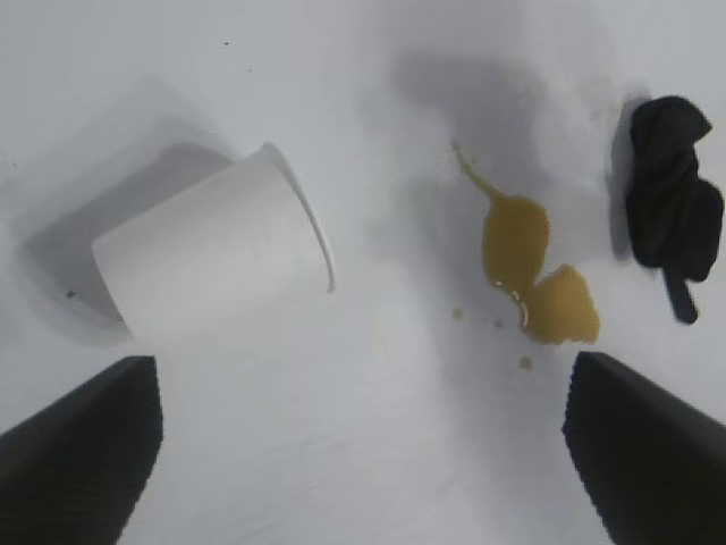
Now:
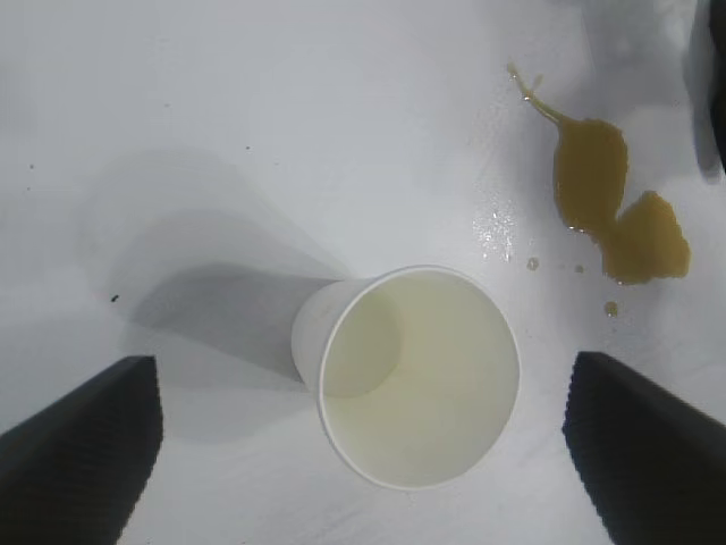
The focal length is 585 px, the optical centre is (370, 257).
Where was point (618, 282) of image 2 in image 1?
[534, 340]
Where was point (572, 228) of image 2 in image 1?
[495, 287]
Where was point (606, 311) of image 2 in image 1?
[520, 365]
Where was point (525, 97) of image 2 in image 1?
[464, 169]
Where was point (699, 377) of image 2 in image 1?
hidden
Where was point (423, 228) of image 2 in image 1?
[363, 268]
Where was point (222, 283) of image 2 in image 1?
hidden
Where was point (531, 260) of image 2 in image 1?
[456, 310]
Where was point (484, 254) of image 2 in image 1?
[415, 299]
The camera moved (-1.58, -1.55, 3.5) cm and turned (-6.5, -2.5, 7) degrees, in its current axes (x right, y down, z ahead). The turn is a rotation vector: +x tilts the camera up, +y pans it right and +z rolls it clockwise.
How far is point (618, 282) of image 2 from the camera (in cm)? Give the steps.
In image 1: (534, 340)
Lens distortion: small
Without the rotation = (534, 340) rotated by (6.5, 2.5, -7) degrees = (565, 252)
Shift in x = 565 - 618 = -53 px
Pixels from centre = 565 - 370 = 195 px
Depth = (focal length * move right - pixels from centre * move ahead) / shift = (585 * (-1.58) - 195 * 3.5) / (-53) = (-924.3 - 682.5) / (-53) = -1606.8 / (-53) = 30.3 cm
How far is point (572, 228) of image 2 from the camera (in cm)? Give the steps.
In image 1: (495, 287)
Lens distortion: small
Without the rotation = (495, 287) rotated by (6.5, 2.5, -7) degrees = (521, 203)
Shift in x = 521 - 572 = -51 px
Pixels from centre = 521 - 370 = 151 px
Depth = (focal length * move right - pixels from centre * move ahead) / shift = (585 * (-1.58) - 151 * 3.5) / (-51) = (-924.3 - 528.5) / (-51) = -1452.8 / (-51) = 28.5 cm
